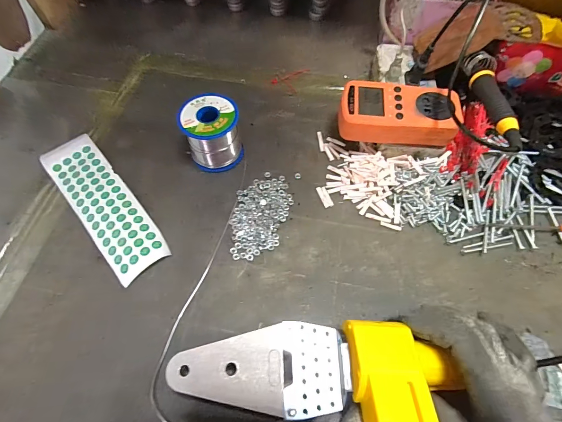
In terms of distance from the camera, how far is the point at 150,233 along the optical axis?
32.8 cm

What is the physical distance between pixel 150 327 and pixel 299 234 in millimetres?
173

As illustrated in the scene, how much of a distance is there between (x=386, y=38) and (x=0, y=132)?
0.555 metres

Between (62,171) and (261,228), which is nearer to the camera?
(261,228)

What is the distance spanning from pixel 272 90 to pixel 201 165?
0.160 metres

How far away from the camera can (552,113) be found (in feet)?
1.274

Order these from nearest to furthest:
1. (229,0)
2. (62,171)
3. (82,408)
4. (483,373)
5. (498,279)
(483,373)
(82,408)
(498,279)
(62,171)
(229,0)

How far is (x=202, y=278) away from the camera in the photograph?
0.318m

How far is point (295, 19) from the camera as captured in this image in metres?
0.525

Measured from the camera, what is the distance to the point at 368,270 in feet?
1.054

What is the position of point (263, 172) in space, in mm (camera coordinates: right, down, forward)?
(-21, -47, 376)

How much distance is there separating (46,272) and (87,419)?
0.488ft

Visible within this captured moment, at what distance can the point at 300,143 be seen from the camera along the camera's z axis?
40.2 centimetres

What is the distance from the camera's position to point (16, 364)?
278 mm

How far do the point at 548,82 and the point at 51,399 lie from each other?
65.2 cm

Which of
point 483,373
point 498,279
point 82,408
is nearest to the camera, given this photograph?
point 483,373

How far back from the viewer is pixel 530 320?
29.8 cm

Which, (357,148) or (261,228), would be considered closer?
(261,228)

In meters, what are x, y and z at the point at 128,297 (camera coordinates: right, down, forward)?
(-0.151, 0.086, 0.307)

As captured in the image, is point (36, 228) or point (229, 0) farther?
point (229, 0)

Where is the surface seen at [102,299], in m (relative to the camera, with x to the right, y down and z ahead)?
(-0.175, 0.087, 0.303)

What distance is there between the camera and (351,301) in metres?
0.308

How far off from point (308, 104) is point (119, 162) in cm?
25.8
